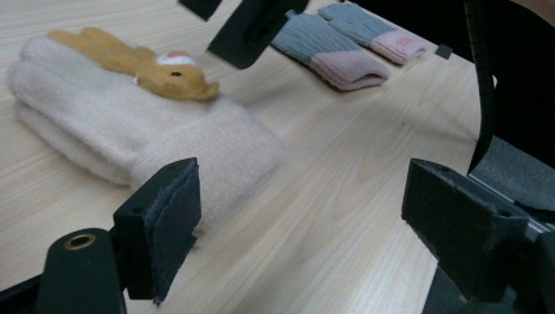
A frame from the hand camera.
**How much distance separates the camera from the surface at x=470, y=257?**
The surface at x=470, y=257 has a depth from the camera of 7.2 centimetres.

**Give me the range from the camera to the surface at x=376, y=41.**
The distance between the lens and the surface at x=376, y=41 is 36.3 centimetres.

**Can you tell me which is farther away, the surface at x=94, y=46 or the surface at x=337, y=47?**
Comparing how far the surface at x=94, y=46 and the surface at x=337, y=47 are from the camera, the farther is the surface at x=337, y=47.

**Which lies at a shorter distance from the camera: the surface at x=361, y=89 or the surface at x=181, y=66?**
Checking the surface at x=361, y=89 against the surface at x=181, y=66, the one with less depth is the surface at x=181, y=66.

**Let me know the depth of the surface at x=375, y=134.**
The camera sees the surface at x=375, y=134 at a depth of 25.6 centimetres.

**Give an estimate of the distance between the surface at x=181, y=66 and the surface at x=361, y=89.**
The estimated distance from the surface at x=361, y=89 to the surface at x=181, y=66 is 19.8 centimetres.

